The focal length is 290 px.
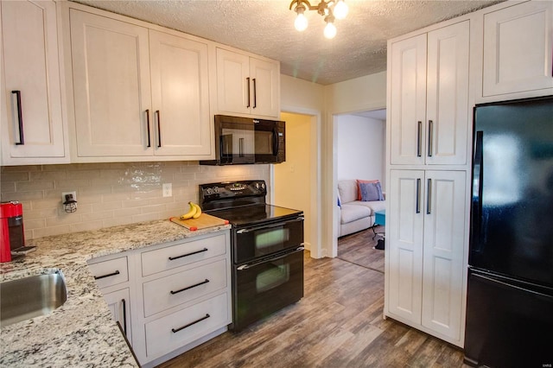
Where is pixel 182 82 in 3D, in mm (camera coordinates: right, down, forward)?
(-721, -781, 2201)

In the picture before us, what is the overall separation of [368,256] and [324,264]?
28.5 inches

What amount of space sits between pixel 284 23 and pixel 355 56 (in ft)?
3.24

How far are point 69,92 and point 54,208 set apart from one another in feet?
2.61

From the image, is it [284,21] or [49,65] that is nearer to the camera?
[49,65]

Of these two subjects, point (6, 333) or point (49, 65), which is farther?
point (49, 65)

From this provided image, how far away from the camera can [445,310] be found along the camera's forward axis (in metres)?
2.10

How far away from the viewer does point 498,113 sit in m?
1.74

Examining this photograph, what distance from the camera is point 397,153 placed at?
90.9 inches

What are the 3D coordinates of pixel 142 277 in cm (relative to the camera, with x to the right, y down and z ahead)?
(-86, 60, 183)

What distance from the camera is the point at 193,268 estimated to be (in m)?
2.05

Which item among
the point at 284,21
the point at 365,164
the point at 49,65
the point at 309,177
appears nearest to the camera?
the point at 49,65

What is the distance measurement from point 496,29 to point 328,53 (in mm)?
1260

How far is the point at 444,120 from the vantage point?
204 cm

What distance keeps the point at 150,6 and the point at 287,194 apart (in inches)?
119

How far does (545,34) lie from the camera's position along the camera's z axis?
163cm

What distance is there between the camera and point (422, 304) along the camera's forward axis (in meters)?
2.23

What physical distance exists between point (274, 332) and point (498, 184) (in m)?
1.92

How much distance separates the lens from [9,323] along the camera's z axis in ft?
3.92

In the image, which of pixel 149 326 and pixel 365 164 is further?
pixel 365 164

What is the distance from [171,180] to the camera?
2.48m

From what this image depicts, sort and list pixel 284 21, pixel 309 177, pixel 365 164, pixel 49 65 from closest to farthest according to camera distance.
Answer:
1. pixel 49 65
2. pixel 284 21
3. pixel 309 177
4. pixel 365 164

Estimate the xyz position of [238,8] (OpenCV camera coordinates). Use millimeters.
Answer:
(-246, -1125, 1831)
